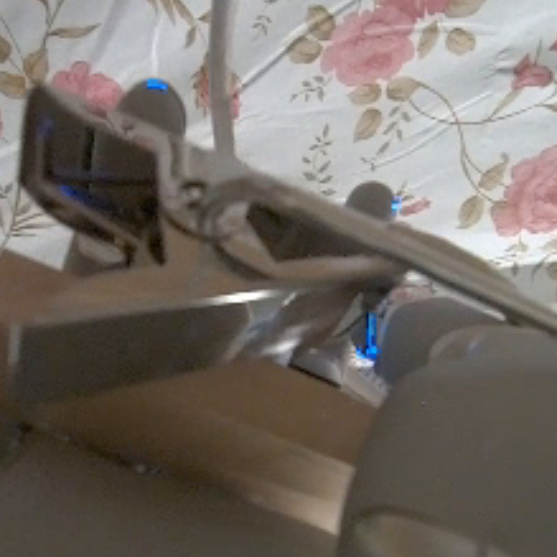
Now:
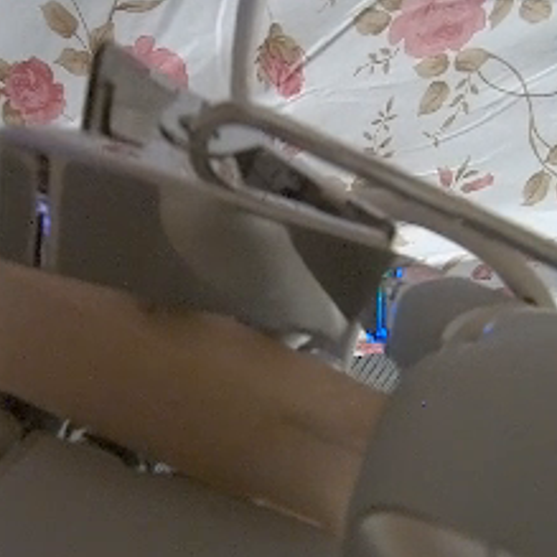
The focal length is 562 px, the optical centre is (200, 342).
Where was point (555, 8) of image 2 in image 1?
[479, 41]
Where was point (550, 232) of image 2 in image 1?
[488, 254]
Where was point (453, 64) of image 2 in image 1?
[385, 93]
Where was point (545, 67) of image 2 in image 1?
[472, 96]
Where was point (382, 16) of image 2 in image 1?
[314, 46]
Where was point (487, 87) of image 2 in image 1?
[418, 115]
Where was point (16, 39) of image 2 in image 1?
out of view
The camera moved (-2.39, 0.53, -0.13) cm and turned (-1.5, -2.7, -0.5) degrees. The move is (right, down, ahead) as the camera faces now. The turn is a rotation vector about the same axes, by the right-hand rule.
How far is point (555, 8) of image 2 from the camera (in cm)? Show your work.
Match in image 1: (479, 41)
Lens distortion: small, but non-square pixels can throw off triangulation
Depth ≈ 35.9 cm
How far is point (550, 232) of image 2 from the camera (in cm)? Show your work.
Match in image 1: (488, 254)
Lens distortion: small, but non-square pixels can throw off triangulation
Depth ≈ 48.1 cm
